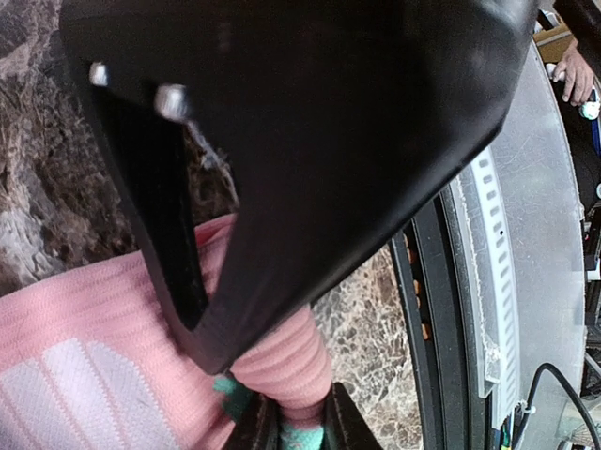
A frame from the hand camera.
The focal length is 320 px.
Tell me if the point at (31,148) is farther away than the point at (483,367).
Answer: no
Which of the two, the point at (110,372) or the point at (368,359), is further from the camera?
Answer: the point at (368,359)
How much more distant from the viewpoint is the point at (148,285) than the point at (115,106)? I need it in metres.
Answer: around 0.030m
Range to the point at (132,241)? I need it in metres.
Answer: around 0.083m
